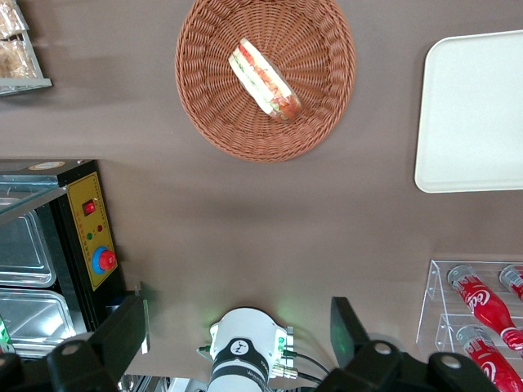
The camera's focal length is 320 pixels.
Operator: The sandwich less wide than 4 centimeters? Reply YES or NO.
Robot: NO
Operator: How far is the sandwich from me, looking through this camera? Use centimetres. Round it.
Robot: around 47 centimeters
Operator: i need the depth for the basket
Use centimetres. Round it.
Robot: around 58 centimeters
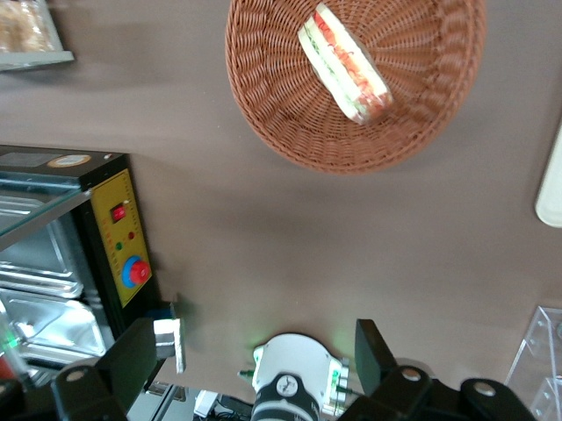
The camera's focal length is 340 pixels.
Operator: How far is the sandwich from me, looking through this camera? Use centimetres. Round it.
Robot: around 37 centimeters
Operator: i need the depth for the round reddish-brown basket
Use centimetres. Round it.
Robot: around 48 centimeters
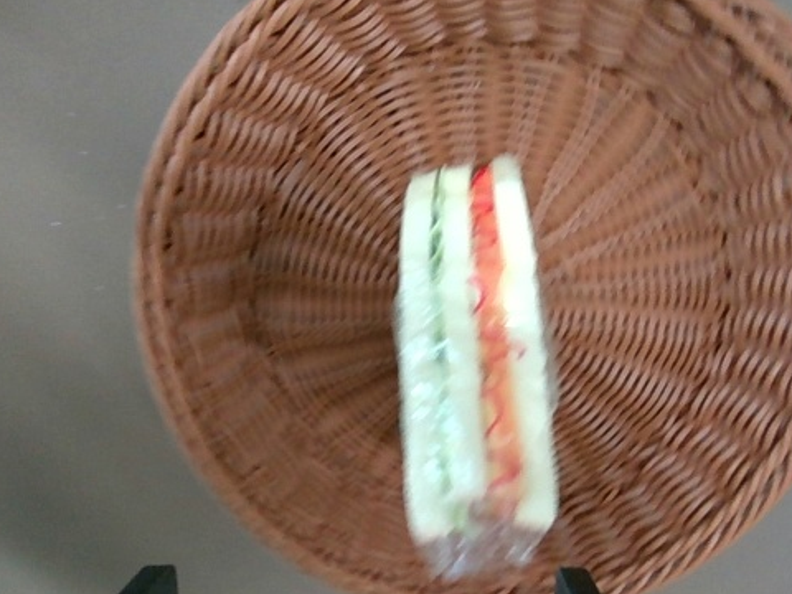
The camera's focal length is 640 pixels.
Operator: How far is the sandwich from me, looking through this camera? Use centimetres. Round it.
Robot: around 22 centimeters
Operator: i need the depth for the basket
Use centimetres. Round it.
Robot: around 30 centimeters
